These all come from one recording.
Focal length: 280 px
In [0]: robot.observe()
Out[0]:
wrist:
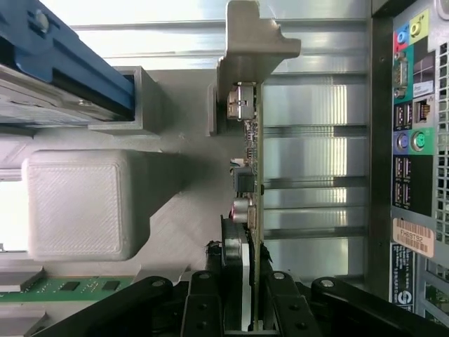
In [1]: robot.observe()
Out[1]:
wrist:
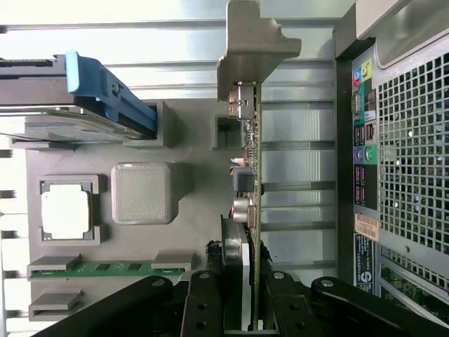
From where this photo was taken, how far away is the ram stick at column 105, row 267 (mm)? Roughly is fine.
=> Its depth is about 249 mm.
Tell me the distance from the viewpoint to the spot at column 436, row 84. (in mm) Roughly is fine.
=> 155 mm.
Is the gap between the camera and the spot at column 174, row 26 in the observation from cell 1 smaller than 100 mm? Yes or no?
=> No.
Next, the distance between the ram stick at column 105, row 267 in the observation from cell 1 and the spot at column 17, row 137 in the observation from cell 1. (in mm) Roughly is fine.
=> 130 mm or so.
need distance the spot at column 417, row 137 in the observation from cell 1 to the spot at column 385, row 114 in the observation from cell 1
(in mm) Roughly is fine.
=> Straight line: 38 mm.
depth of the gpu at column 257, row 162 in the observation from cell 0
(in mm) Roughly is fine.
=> About 122 mm.
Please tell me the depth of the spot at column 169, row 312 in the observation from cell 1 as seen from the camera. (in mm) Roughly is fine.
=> Depth: 96 mm.
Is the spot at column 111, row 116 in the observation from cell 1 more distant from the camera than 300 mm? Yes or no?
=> No.
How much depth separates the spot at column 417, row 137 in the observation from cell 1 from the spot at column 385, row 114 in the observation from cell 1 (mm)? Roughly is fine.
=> Approximately 32 mm.
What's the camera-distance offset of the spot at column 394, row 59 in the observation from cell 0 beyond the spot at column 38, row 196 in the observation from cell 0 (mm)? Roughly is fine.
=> The spot at column 394, row 59 in the observation from cell 0 is 122 mm farther back.
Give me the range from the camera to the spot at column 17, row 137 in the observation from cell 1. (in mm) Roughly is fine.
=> 208 mm from the camera.
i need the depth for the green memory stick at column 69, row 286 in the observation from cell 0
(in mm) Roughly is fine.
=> About 196 mm from the camera.
